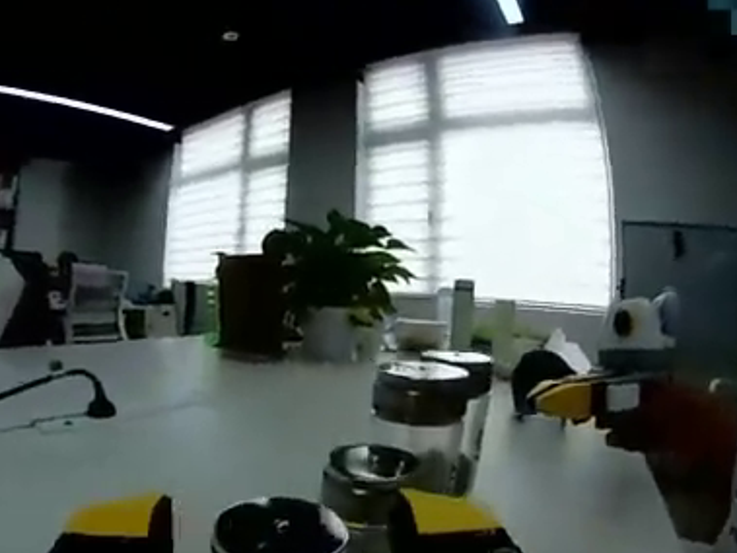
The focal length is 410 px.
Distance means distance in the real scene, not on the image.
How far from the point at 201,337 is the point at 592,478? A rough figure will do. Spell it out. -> one hundred twenty centimetres
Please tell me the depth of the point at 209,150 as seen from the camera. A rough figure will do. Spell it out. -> three hundred eighty-four centimetres
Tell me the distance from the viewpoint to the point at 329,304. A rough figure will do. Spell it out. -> one hundred one centimetres
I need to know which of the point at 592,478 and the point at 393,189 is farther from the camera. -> the point at 393,189
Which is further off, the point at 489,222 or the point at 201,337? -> the point at 489,222
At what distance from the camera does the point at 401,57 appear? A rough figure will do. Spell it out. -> two hundred eighty-two centimetres
